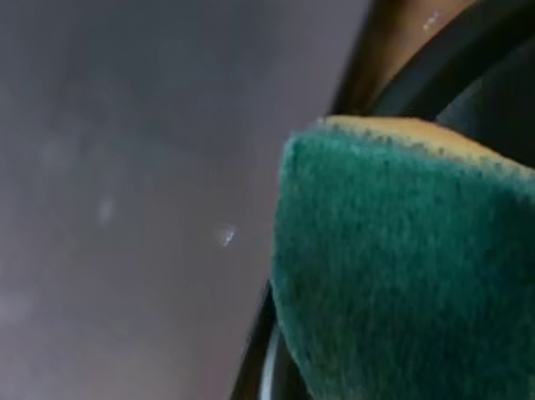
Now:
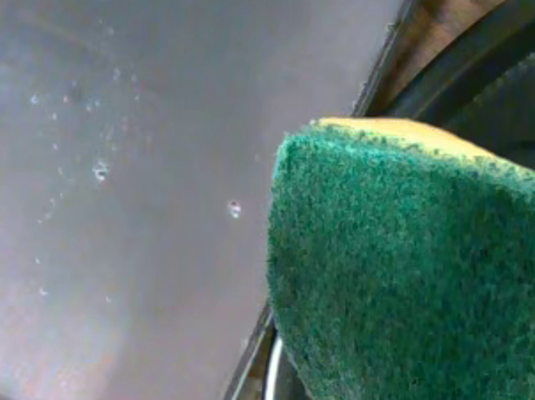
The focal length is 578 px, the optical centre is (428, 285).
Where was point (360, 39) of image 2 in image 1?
[331, 67]
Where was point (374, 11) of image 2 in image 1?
[342, 40]
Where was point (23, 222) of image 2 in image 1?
[40, 259]
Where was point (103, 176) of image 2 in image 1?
[108, 212]
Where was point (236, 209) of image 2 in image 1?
[229, 233]
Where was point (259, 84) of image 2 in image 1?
[242, 116]
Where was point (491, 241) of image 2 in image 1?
moved
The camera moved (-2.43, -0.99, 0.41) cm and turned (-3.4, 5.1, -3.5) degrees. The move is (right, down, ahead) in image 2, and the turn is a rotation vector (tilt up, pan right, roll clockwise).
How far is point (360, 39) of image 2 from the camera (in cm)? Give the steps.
In image 1: (331, 67)
Lens distortion: small
Corrected for the turn = (331, 67) rotated by (3.4, -5.1, 3.5) degrees = (289, 15)
Disparity in x = 289 - 360 = -71 px
Pixels from centre = 289 - 428 = -139 px
Depth = (focal length × move right - pixels from centre × move ahead) / disparity = (578 × (-2.43) - (-139) × 0.41) / (-71) = (-1404.54 - (-56.99)) / (-71) = -1347.55 / (-71) = 19.0 cm
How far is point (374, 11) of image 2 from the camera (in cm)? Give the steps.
In image 1: (342, 40)
Lens distortion: small
Corrected for the turn = (342, 40) rotated by (3.4, -5.1, 3.5) degrees = (302, -13)
Disparity in x = 302 - 374 = -72 px
Pixels from centre = 302 - 428 = -126 px
Depth = (focal length × move right - pixels from centre × move ahead) / disparity = (578 × (-2.43) - (-126) × 0.41) / (-72) = (-1404.54 - (-51.66)) / (-72) = -1352.88 / (-72) = 18.8 cm
